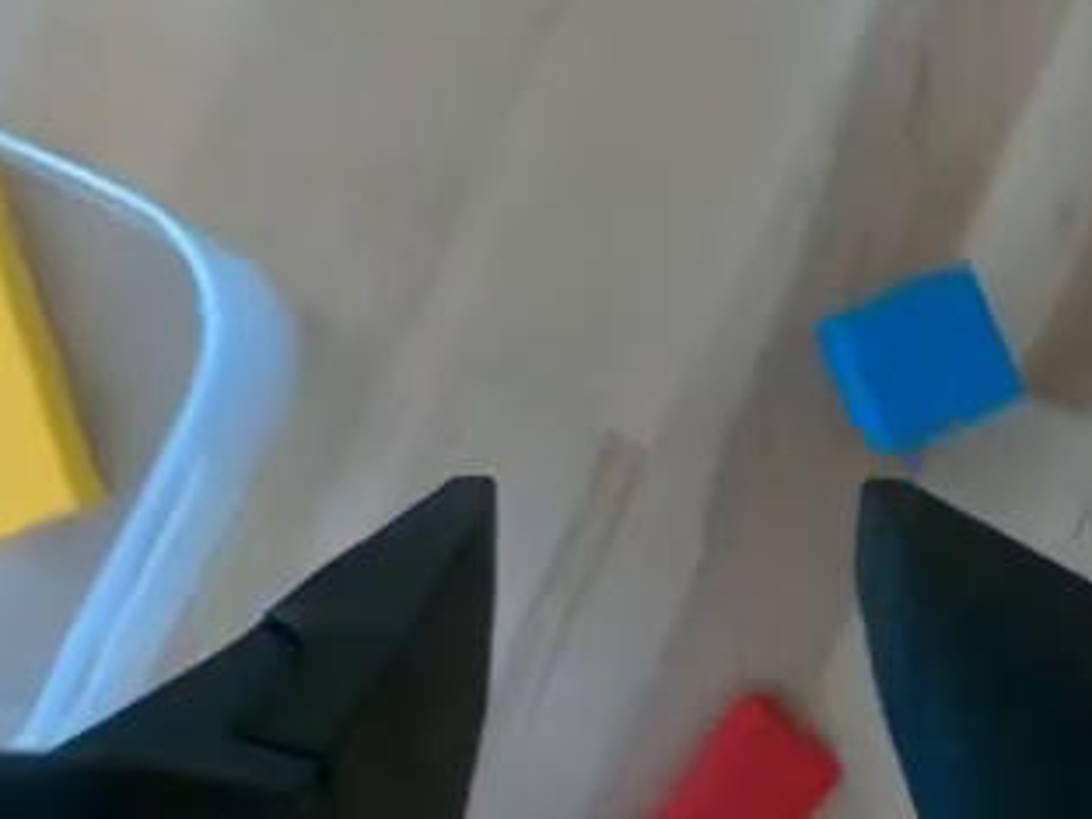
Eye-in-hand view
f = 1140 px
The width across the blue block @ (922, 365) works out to 3.5 cm.
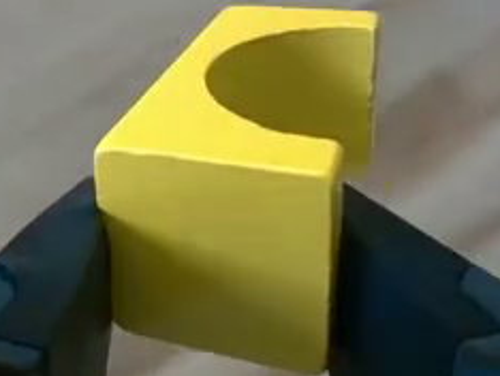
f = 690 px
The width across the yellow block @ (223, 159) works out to 3.0 cm.
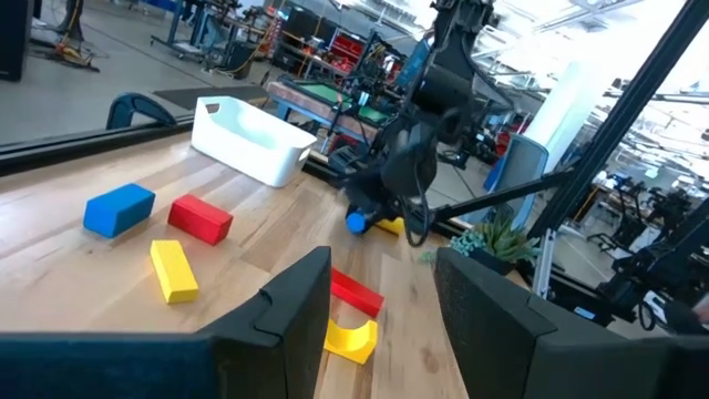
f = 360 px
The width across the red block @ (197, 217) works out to 3.8 cm.
